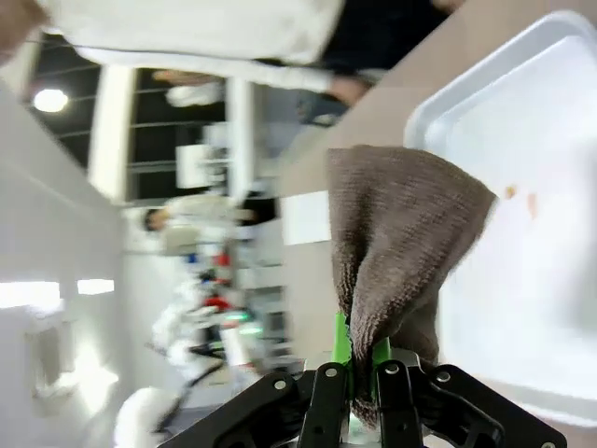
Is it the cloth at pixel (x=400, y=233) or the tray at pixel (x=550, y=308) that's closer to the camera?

the cloth

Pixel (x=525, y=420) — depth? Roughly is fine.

64 millimeters

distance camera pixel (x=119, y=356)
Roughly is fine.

4310 millimeters

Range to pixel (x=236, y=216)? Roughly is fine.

2597 millimeters

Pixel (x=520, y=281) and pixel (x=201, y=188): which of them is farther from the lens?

pixel (x=201, y=188)

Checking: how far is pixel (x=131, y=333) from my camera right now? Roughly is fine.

4730 millimeters

